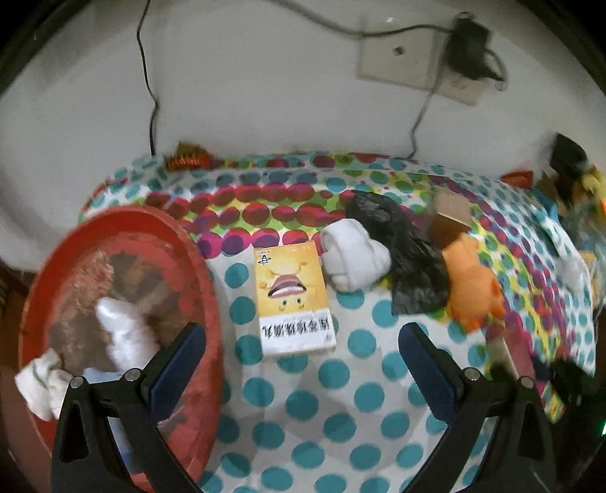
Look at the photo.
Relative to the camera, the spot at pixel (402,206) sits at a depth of 9.8 in.
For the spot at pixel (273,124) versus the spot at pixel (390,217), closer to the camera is the spot at pixel (390,217).
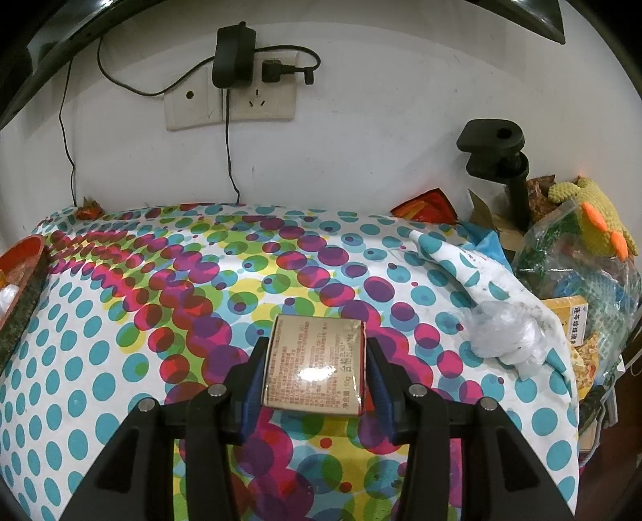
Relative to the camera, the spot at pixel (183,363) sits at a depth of 5.7 in.
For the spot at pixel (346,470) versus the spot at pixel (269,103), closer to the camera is the spot at pixel (346,470).
